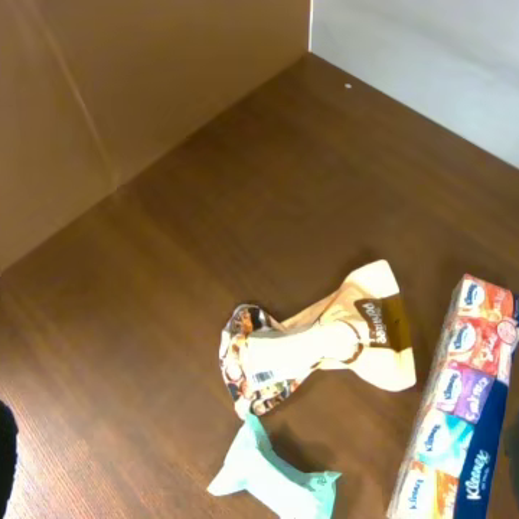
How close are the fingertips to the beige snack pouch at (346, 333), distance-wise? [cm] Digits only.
43.1

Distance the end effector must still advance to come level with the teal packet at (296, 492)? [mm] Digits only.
222

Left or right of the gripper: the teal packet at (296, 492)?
right

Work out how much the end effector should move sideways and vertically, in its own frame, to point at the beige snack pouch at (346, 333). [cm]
right: 7.4 / down: 22.8

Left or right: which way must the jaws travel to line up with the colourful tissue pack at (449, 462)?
right

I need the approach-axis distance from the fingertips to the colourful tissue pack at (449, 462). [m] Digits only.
0.236

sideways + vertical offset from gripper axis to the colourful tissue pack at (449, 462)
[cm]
right: 15.8 / down: 28.6

